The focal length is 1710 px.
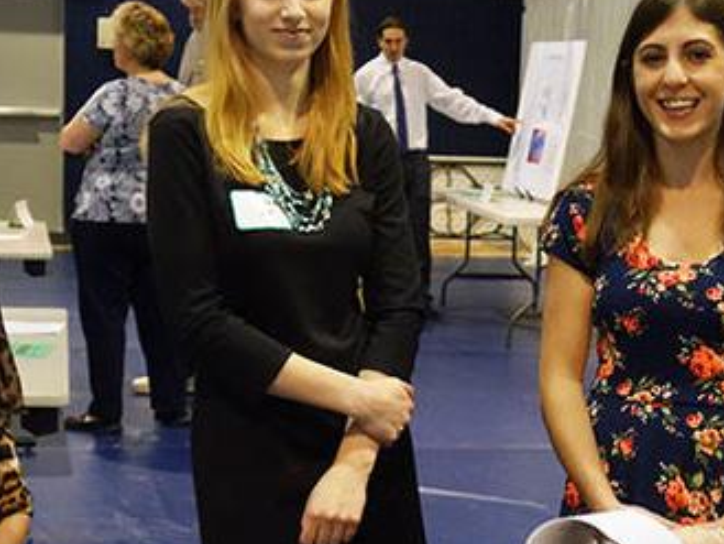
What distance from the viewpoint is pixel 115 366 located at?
6281mm

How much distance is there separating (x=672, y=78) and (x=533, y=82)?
25.5 ft

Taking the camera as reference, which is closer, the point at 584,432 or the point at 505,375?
the point at 584,432

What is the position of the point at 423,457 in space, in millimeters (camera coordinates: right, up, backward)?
(217, -654, -6018)

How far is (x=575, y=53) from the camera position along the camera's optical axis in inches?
370

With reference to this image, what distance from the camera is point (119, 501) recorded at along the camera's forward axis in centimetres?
536

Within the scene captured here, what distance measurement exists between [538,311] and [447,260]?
2.85 metres

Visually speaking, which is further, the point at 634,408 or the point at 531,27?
the point at 531,27

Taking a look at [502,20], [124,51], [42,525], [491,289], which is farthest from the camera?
[502,20]

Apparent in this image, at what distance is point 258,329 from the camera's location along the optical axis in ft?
7.84

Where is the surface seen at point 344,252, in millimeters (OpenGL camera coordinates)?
(-24, 27, -2395)

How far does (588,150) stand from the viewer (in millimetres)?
11618

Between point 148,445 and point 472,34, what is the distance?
7.53 m

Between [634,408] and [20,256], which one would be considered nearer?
[634,408]

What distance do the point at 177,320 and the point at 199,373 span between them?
8cm

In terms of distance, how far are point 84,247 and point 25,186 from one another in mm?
6677

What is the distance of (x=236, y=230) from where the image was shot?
7.73ft

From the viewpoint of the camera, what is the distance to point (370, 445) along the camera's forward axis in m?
2.36

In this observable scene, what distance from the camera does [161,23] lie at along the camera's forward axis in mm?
6118

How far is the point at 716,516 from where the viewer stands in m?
2.31

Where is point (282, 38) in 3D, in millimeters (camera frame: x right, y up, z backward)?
(-108, 321, -2397)

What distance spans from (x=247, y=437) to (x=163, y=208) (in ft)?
1.11

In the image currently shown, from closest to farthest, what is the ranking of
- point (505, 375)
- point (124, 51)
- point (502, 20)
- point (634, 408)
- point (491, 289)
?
1. point (634, 408)
2. point (124, 51)
3. point (505, 375)
4. point (491, 289)
5. point (502, 20)
